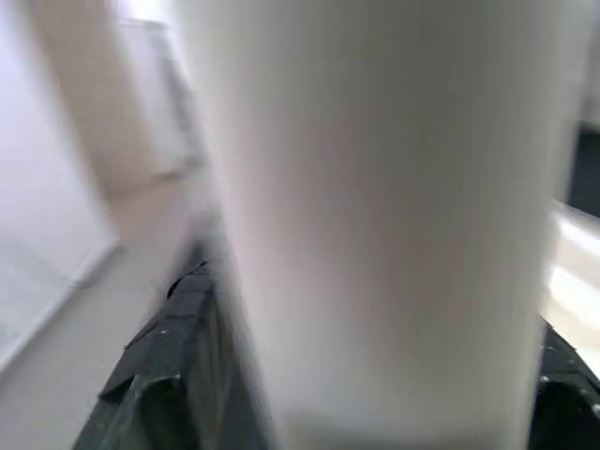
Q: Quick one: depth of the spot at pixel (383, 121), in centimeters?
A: Approx. 4.3 centimeters
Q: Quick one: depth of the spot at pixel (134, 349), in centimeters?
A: Approx. 6.3 centimeters
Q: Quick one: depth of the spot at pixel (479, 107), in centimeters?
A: Approx. 4.3 centimeters
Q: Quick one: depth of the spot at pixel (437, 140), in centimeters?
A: Approx. 4.3 centimeters
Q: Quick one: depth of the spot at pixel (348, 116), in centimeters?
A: Approx. 4.3 centimeters
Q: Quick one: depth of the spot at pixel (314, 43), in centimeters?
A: Approx. 4.1 centimeters
